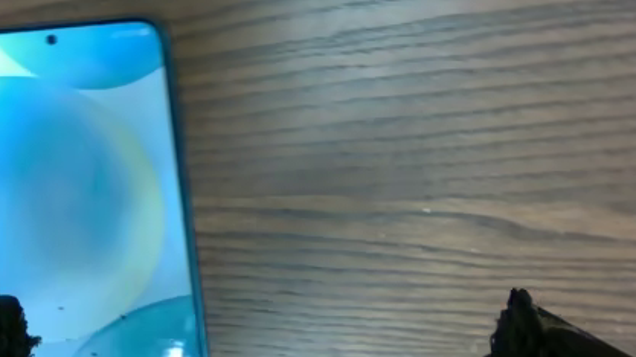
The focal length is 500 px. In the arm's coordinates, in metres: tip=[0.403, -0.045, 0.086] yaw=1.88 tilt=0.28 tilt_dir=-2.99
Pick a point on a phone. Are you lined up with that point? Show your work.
Phone: pixel (63, 101)
Going straight down, the gripper lands at: (256, 197)
Error right in the image ≈ -0.065 m
Error up in the image ≈ 0.037 m
Image right, in the arm's axes = (cos(yaw), sin(yaw)) = (cos(1.88), sin(1.88)) = (-0.304, 0.953)
Image up, in the arm's axes = (-sin(yaw), cos(yaw)) = (-0.953, -0.304)
Move = error right × image right + error up × image up = -0.065 × (-0.304, 0.953) + 0.037 × (-0.953, -0.304) = (-0.016, -0.073) m
Target = tip + move = (0.403, -0.045) + (-0.016, -0.073) = (0.387, -0.118) m
Distance to move = √((-0.016)² + (-0.073)²) = 0.075 m
Lined up (within 0.02 m)? 0.075 ≥ 0.02, so no
